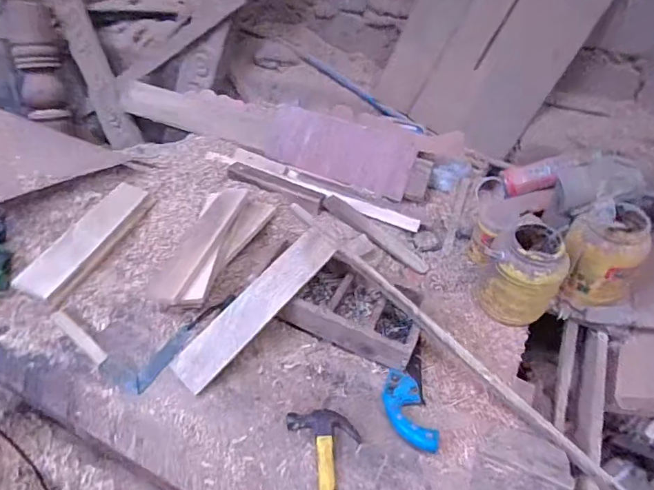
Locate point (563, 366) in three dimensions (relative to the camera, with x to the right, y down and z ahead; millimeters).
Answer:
(550, 283, 1065)

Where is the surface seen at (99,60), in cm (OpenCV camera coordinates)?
(-84.7, -68.9, 166.0)

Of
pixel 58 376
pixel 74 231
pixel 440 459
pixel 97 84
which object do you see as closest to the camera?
pixel 440 459

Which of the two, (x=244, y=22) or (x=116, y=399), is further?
(x=244, y=22)

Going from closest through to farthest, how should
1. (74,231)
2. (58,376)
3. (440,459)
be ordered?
(440,459) < (58,376) < (74,231)

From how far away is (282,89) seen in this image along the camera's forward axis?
1521mm

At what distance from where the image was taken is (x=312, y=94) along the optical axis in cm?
151.4

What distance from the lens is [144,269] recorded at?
1100 millimetres

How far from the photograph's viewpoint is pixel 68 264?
1060mm

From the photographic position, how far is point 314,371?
0.93m

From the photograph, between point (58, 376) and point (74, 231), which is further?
point (74, 231)

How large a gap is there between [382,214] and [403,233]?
74 mm

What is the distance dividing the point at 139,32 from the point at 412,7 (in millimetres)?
1018

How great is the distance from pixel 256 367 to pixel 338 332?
0.18 metres

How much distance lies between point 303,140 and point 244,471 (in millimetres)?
903

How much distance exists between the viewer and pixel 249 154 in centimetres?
142.3

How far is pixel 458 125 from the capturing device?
4.310ft

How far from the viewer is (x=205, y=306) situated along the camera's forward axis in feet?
3.31

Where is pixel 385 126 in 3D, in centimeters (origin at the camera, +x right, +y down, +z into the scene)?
(16.3, -33.2, 126.1)

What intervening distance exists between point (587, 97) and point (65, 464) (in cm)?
165.1

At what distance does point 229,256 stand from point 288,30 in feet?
2.69

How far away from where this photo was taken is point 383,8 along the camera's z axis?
4.465 feet

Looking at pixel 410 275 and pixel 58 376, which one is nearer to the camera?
pixel 58 376
